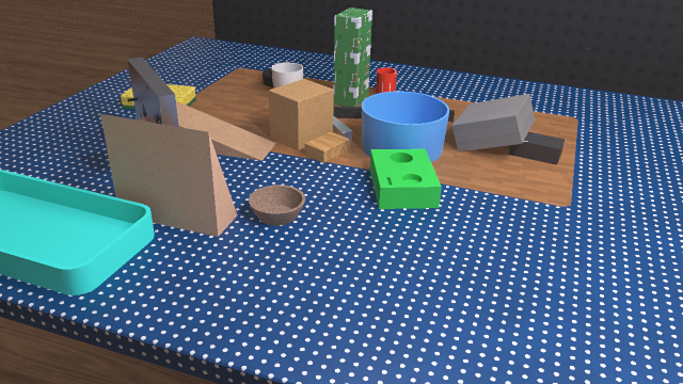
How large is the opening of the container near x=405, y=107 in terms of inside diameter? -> About 12 centimeters.
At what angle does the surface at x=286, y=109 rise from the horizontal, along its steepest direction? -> About 90 deg.
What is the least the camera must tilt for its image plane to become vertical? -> About 30 deg.
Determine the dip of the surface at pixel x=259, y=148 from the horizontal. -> About 17 deg.
